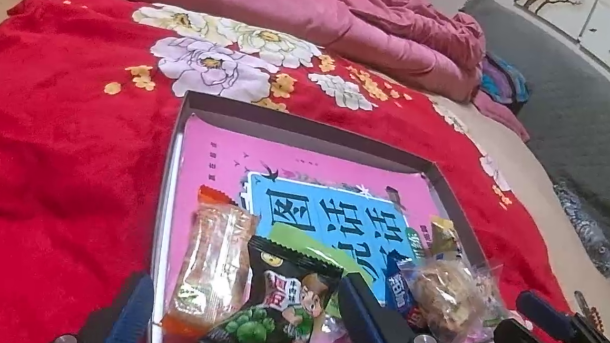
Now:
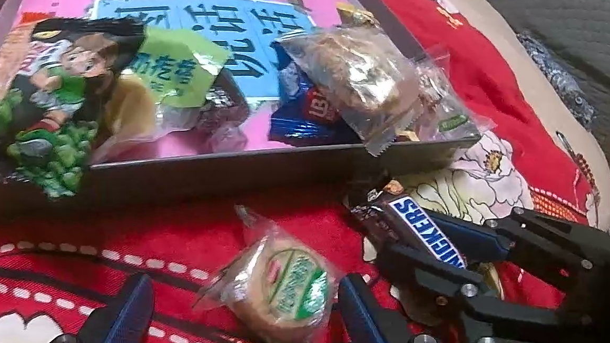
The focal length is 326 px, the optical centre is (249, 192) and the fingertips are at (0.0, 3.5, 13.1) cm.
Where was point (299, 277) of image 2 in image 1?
out of view
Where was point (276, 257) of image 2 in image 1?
out of view
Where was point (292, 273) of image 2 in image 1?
out of view
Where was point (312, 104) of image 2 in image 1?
[411, 316]
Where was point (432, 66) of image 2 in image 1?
[489, 276]
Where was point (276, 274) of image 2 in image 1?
out of view
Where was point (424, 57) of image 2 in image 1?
[484, 264]
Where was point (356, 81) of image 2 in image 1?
[446, 311]
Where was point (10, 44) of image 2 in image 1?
[205, 227]
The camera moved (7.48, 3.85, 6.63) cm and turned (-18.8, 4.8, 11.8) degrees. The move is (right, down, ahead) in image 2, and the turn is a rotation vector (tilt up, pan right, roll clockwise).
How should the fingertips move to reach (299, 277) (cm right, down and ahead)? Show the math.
In image 1: out of view, so can't triangulate
Depth ~ 11.2 cm
Right of the camera = (x - centre x) * depth / focal length = (299 - 249) * 11.2 / 326 = 1.7 cm
Down from the camera = (y - centre y) * depth / focal length = (277 - 192) * 11.2 / 326 = 2.9 cm
Offset = (right, down, depth) - fingertips = (1.7, 2.9, 11.2) - (0.0, 3.5, 13.1) = (1.7, -0.6, -1.9) cm
Is that point where the fingertips would close? yes
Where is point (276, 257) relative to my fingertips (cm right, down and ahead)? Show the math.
In image 1: out of view, so can't triangulate
Depth ~ 11.2 cm
Right of the camera = (x - centre x) * depth / focal length = (276 - 249) * 11.2 / 326 = 0.9 cm
Down from the camera = (y - centre y) * depth / focal length = (257 - 192) * 11.2 / 326 = 2.2 cm
Offset = (right, down, depth) - fingertips = (0.9, 2.2, 11.2) - (0.0, 3.5, 13.1) = (0.9, -1.3, -1.9) cm
Is that point where the fingertips would close? maybe
